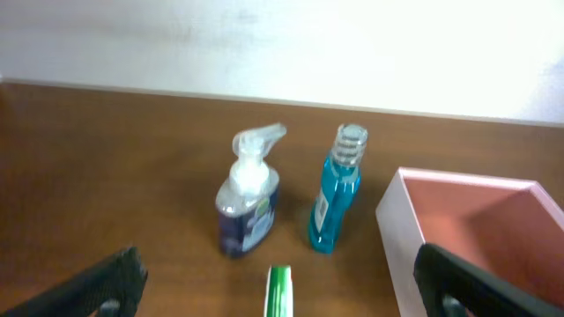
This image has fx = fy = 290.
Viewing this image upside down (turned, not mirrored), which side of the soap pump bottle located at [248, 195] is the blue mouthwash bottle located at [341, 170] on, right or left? left
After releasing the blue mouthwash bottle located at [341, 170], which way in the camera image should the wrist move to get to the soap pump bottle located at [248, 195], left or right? left
